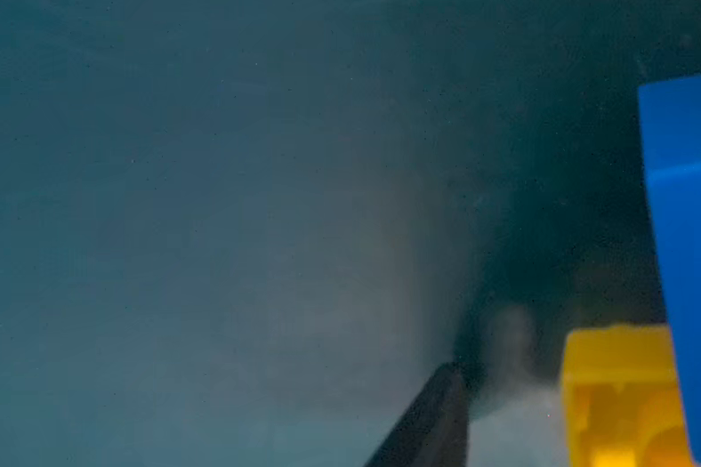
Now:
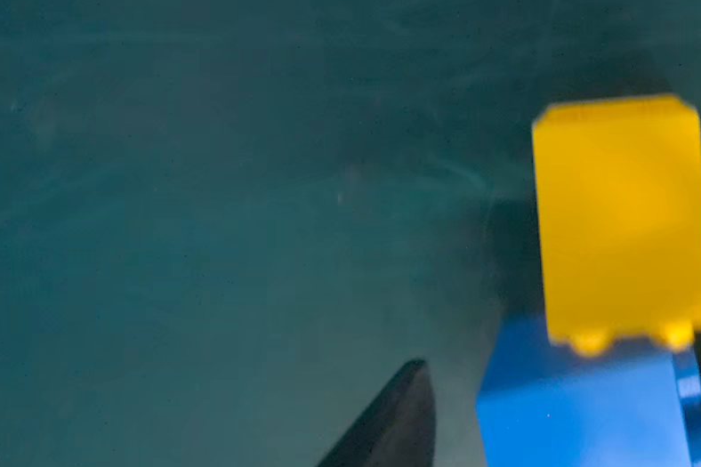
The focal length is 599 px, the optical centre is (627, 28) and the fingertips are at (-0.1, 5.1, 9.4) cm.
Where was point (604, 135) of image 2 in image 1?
out of view
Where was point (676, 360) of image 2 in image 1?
out of view
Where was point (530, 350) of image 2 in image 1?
out of view
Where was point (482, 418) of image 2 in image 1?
[654, 200]
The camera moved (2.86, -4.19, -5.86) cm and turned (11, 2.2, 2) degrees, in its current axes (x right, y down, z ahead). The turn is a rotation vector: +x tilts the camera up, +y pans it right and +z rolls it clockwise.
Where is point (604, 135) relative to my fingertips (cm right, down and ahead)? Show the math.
Match in image 1: out of view, so can't triangulate
Depth ~ 11.4 cm
Right of the camera = (x - centre x) * depth / focal length = (604 - 627) * 11.4 / 599 = -0.4 cm
Down from the camera = (y - centre y) * depth / focal length = (135 - 28) * 11.4 / 599 = 2.0 cm
Offset = (right, down, depth) - fingertips = (-0.4, 2.0, 11.4) - (-0.1, 5.1, 9.4) = (-0.3, -3.1, 2.0) cm
Would closing now pinch that exact spot? no
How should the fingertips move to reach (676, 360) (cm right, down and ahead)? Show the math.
Match in image 1: out of view, so can't triangulate
Depth ~ 11.5 cm
Right of the camera ~ 0.9 cm
Down from the camera ~ 5.9 cm
Offset = (right, down, depth) - fingertips = (0.9, 5.9, 11.5) - (-0.1, 5.1, 9.4) = (1.0, 0.8, 2.1) cm
Would closing now pinch that exact spot? maybe
